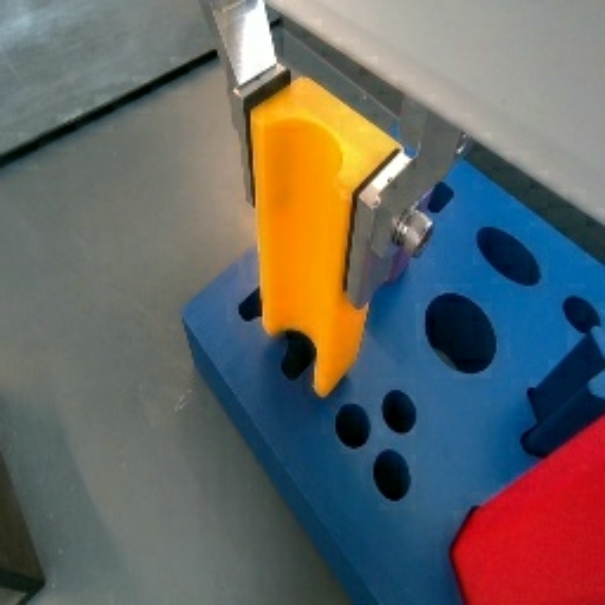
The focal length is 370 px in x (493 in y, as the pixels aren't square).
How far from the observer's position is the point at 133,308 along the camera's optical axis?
0.28 m

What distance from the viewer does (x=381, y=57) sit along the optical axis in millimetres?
77

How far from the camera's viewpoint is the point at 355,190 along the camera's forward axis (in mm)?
114

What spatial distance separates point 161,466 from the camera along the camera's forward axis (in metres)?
0.23

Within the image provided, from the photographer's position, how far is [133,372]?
0.840 ft

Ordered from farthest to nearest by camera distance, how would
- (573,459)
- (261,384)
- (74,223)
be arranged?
(74,223) > (261,384) > (573,459)

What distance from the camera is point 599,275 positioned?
24.5 cm

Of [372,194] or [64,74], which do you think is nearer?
[372,194]

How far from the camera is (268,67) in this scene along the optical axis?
0.438ft

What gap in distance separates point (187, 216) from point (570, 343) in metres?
0.29

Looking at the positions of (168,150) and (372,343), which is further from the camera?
(168,150)

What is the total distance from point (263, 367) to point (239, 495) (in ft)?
0.21

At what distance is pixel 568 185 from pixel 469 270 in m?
0.19

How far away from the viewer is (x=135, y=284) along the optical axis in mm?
290

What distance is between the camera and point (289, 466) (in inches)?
7.18

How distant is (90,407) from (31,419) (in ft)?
0.12

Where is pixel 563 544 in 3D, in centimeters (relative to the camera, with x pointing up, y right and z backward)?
(-5.3, 7.8, -10.7)

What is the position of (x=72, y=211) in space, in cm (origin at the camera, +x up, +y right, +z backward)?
(6.0, -19.7, -32.2)

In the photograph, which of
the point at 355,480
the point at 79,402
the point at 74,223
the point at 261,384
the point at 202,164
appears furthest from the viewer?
the point at 202,164

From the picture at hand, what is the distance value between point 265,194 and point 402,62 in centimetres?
8.0

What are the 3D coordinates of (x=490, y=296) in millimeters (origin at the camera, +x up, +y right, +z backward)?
(3, 124, -234)

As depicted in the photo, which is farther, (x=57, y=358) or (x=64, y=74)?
(x=64, y=74)

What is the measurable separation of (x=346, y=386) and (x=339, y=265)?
8.3 centimetres
